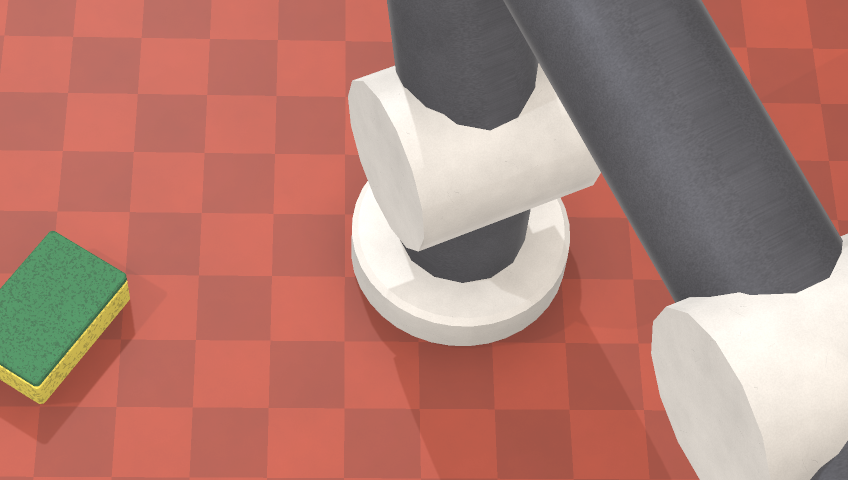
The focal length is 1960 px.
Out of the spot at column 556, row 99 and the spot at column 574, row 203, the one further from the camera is the spot at column 574, row 203.
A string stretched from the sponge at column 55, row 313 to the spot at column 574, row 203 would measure 0.35 metres.
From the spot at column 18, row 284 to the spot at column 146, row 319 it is 0.09 metres.
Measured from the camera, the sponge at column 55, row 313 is 1.23 metres away.
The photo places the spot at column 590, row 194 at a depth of 1.33 metres.
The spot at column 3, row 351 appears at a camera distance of 1.21 metres.
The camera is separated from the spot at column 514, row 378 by 1.26 metres.
